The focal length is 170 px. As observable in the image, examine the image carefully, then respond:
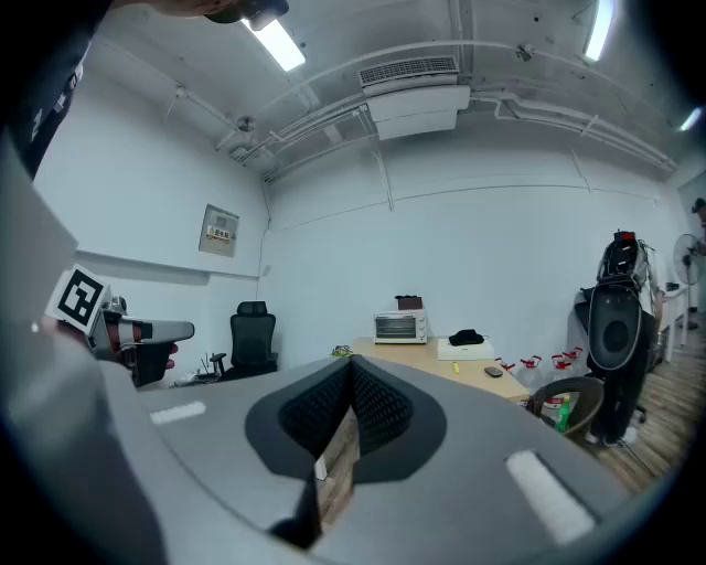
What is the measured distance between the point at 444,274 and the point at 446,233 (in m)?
0.391

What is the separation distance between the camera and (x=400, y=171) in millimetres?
1647

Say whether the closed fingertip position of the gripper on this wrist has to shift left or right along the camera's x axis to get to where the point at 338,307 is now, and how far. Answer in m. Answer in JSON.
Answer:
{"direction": "left", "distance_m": 0.153}

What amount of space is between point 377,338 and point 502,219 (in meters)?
1.622

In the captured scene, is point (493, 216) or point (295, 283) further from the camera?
point (295, 283)

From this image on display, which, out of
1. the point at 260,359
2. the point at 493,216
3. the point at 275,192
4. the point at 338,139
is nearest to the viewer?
the point at 493,216

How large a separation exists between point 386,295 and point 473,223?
109.3cm

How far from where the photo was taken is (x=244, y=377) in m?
1.199

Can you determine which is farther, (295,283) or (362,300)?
(295,283)

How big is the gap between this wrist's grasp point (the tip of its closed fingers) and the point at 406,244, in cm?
157.9

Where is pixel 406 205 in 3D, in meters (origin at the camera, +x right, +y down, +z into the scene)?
(0.544, -0.724, 1.589)

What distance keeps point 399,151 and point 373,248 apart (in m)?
1.251

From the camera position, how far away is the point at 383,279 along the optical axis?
1597 millimetres

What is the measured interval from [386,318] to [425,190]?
1.337 metres

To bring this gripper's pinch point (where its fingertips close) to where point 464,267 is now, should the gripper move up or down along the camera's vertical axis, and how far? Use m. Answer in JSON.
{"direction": "up", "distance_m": 0.133}

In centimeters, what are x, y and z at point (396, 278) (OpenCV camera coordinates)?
(41.1, 2.0, 155.2)

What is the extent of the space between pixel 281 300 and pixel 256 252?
0.737m

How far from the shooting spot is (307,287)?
189.1 cm

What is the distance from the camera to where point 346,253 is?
1762 mm

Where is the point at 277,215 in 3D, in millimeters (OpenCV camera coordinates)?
(-1097, -879, 2214)

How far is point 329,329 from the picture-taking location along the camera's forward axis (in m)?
1.737

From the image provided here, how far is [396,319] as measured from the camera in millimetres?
1252

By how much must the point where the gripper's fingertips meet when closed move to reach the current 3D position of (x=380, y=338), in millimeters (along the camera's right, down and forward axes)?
(222, 445, 1181)

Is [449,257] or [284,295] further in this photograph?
[284,295]

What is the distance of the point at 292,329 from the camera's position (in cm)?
190.8

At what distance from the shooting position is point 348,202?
1.827 metres

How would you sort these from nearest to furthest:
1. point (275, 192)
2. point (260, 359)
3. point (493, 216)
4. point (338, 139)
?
1. point (493, 216)
2. point (260, 359)
3. point (338, 139)
4. point (275, 192)
